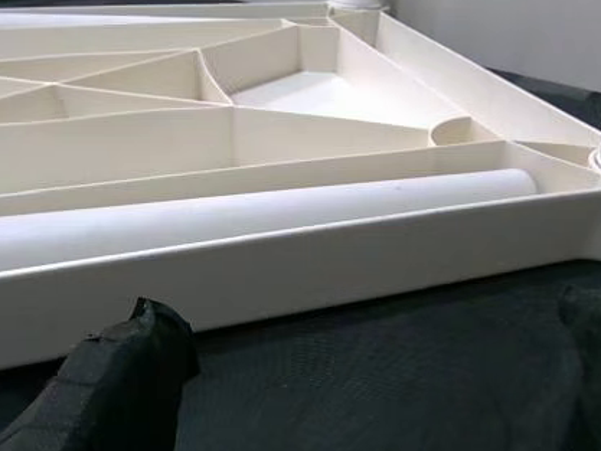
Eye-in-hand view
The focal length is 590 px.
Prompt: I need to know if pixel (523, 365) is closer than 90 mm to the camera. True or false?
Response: false

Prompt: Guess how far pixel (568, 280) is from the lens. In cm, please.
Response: 23.7 cm

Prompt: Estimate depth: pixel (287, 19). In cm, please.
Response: 45.4 cm

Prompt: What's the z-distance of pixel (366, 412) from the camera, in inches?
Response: 7.0 in

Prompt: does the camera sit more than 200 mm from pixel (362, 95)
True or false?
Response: true

